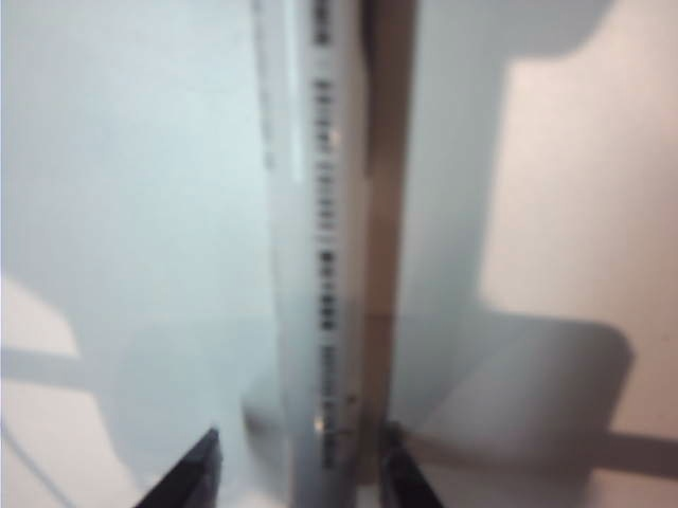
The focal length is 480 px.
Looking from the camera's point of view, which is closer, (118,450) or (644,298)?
(644,298)

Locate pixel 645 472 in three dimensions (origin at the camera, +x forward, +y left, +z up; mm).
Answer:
(92, -57, -42)

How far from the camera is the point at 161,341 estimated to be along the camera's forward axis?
102 mm

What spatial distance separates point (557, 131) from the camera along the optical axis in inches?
2.58

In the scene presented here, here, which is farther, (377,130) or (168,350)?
(168,350)

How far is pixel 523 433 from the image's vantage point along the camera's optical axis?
93 mm

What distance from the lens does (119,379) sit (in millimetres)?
111

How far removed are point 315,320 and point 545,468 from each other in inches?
2.38

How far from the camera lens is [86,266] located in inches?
3.78

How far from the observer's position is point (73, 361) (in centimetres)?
11.2

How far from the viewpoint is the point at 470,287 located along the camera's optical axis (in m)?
0.080

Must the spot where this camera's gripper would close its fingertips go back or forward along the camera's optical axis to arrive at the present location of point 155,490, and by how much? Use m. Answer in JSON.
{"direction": "back", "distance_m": 0.017}

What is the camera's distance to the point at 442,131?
69 millimetres

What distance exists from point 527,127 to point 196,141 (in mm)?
50

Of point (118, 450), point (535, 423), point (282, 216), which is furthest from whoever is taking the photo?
point (118, 450)

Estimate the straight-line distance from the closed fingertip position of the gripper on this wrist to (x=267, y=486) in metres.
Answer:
0.033

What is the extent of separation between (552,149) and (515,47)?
1.5 centimetres

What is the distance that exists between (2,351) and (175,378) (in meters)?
0.046

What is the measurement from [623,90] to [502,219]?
0.074ft

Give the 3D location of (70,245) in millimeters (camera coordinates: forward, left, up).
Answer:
(94, 54, 2)

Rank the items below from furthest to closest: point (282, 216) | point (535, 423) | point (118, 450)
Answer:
point (118, 450) > point (535, 423) > point (282, 216)

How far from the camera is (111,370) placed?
111 millimetres

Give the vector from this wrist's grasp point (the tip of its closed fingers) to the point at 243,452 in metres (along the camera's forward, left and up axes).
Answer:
(0.020, 0.016, -0.009)

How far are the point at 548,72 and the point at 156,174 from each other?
62 millimetres

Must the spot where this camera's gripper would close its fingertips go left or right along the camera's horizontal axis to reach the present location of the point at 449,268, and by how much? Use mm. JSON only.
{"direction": "right", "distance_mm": 26}

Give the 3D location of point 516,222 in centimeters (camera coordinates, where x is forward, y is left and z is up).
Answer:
(7.3, -2.6, 0.5)

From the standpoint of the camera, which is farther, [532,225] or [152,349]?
[152,349]
